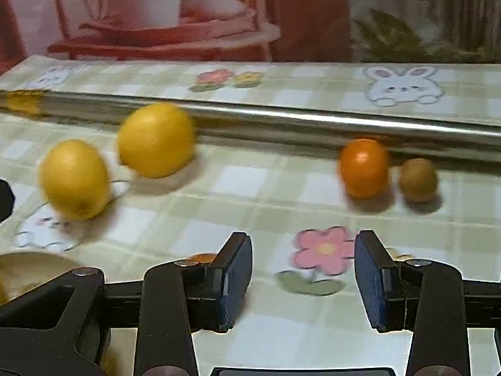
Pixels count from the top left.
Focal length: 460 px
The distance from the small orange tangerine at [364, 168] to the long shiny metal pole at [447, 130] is 2.8 in.
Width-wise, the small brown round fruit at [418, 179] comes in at 1.0 in.
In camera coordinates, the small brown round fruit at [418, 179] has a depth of 11.2 in.
